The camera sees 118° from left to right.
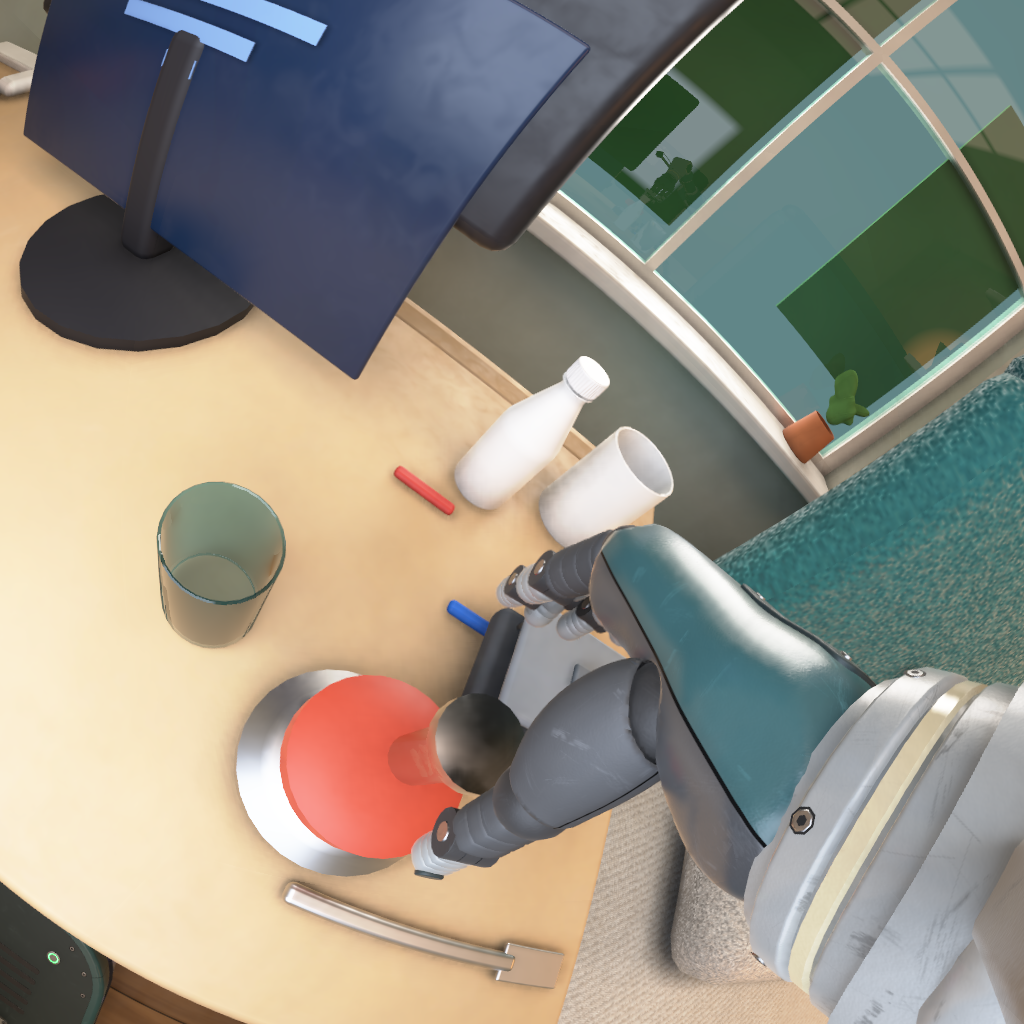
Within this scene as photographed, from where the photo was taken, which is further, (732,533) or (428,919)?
(732,533)

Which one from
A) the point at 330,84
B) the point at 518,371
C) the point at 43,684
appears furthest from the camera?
the point at 518,371

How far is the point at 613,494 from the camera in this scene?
0.42m

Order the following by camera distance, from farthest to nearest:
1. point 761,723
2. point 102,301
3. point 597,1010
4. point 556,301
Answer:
1. point 556,301
2. point 597,1010
3. point 102,301
4. point 761,723

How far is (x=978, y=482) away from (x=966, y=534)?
0.07 metres

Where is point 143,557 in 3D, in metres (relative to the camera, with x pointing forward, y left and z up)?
(0.246, 0.226, -0.028)

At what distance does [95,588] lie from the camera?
8.57 inches

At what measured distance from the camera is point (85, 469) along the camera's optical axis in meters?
0.24

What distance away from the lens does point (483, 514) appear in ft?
1.45

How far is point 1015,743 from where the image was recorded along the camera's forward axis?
0.099 feet

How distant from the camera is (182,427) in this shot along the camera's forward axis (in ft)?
0.99

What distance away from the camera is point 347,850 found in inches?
6.81

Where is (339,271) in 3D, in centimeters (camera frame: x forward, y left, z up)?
(29.5, 11.6, 16.2)

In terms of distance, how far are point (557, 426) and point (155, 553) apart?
29.6 centimetres

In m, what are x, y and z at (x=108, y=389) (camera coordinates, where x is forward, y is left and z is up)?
(0.274, 0.297, 0.090)

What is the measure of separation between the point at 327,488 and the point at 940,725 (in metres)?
0.37

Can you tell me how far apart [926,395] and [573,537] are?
111.4cm

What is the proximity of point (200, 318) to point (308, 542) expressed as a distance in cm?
21.9

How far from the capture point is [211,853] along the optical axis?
187 millimetres

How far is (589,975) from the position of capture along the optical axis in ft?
1.46

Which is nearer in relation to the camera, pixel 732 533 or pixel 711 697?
pixel 711 697

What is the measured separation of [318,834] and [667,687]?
0.593 ft

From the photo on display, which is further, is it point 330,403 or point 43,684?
point 330,403
